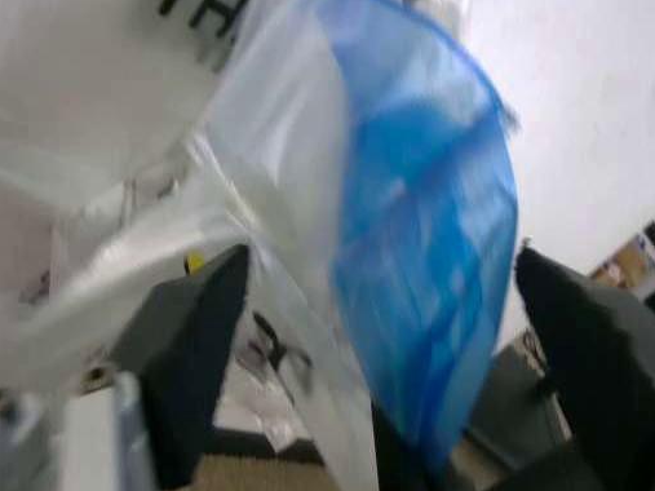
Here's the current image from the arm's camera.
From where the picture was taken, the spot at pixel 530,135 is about 394 mm away.
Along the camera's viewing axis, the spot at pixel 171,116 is 253 mm out.
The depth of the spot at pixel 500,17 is 316 mm.
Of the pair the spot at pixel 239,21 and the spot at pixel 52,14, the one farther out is the spot at pixel 239,21.
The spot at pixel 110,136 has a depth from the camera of 241 mm.
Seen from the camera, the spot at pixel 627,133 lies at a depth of 425 mm.
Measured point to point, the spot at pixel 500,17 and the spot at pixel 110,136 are 277 mm apart.
